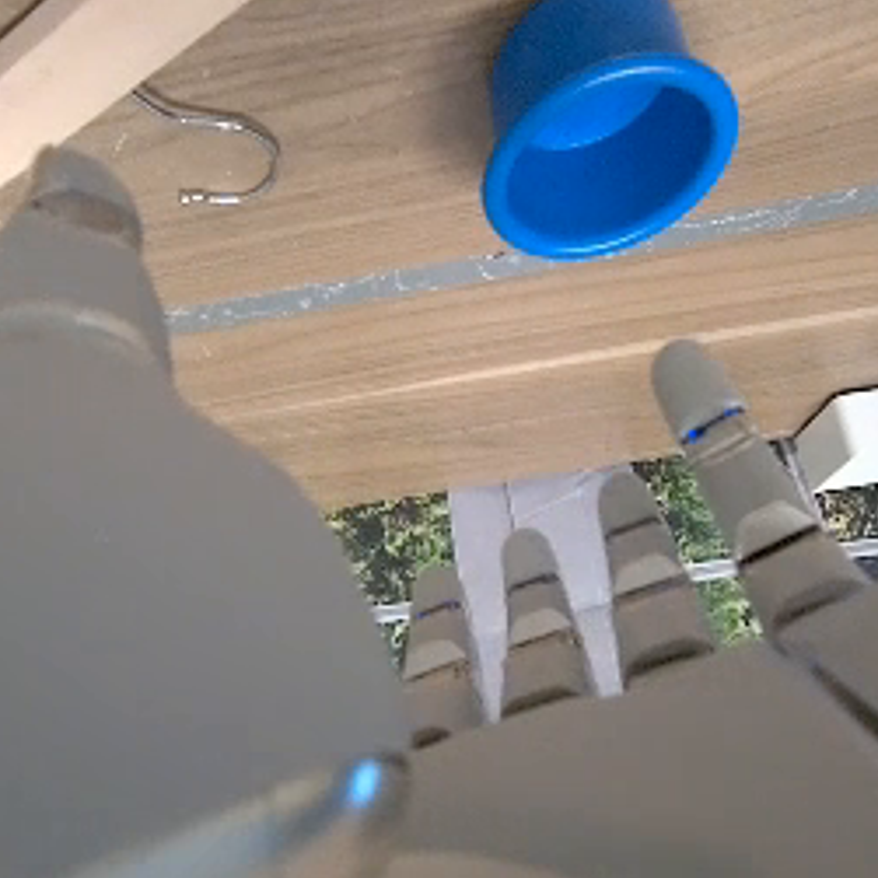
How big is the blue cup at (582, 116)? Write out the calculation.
True size ≈ 8.2 cm
Edge pixels: (518, 27), (663, 228)
Size in the image = √((663 - 518)² + (228 - 27)²) = 248 px
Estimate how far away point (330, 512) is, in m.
0.63
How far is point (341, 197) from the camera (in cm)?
31.6
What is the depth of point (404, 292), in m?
0.38
